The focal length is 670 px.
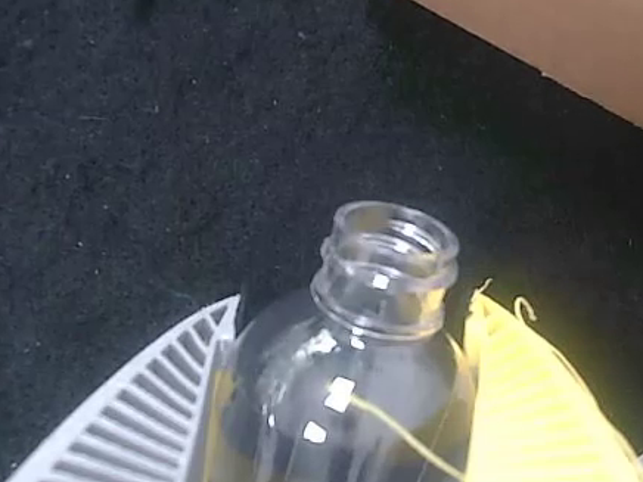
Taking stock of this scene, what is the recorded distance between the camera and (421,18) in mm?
166

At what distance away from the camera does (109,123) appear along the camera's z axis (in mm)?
162

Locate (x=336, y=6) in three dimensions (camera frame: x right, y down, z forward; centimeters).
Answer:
(0.4, -5.8, 16.6)

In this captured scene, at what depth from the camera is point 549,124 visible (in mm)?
166

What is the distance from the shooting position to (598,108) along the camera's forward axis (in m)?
0.17

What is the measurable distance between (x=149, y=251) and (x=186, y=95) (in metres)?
0.04

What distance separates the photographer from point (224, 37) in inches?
6.47

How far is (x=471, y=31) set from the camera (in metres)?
0.16

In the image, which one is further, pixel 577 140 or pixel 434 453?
pixel 577 140

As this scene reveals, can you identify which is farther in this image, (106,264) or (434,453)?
(106,264)

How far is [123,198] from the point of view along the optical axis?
161 millimetres

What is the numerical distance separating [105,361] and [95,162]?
47 mm

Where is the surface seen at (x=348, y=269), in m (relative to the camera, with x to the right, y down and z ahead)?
(0.005, 0.005, 0.114)

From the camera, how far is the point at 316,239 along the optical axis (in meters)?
0.16

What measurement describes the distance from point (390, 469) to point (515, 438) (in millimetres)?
22

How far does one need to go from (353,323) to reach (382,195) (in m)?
0.06
